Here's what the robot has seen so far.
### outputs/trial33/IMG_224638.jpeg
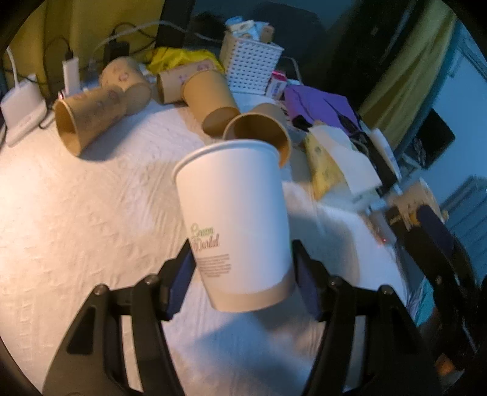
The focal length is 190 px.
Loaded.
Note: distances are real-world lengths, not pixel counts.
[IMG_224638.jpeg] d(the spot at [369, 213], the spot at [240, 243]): 24 centimeters.
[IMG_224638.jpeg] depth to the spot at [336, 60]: 64 centimeters.
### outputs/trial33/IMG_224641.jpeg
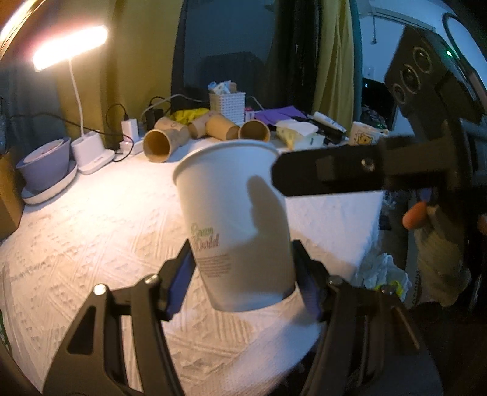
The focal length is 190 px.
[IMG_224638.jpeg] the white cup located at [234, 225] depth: 9 centimeters.
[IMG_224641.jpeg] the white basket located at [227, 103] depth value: 55 centimeters.
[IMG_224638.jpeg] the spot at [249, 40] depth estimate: 24 centimeters.
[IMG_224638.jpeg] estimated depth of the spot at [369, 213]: 23 centimeters.
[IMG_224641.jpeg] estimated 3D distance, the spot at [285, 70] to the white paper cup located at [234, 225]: 128 centimeters.
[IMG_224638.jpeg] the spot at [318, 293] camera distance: 7 centimeters.
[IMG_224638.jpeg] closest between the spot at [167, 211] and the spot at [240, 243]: The spot at [240, 243].
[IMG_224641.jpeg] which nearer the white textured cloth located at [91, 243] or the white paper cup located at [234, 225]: The white paper cup.
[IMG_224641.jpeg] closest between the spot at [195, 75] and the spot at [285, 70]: The spot at [195, 75].
